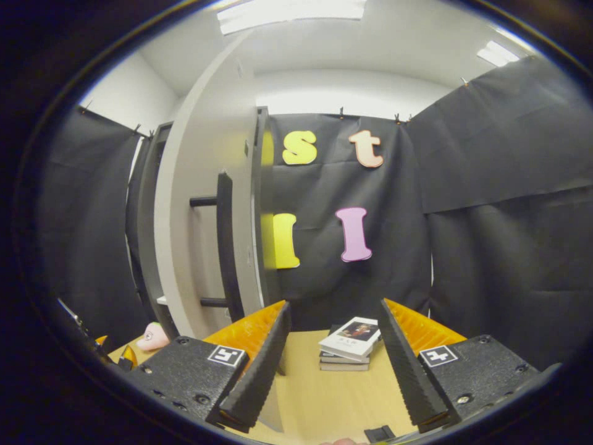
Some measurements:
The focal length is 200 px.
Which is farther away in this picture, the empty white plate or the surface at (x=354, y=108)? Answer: I don't see an empty white plate.
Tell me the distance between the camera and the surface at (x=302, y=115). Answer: approximately 40 inches
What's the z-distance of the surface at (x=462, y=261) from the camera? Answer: approximately 22 inches
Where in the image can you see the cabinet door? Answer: (x=208, y=235)
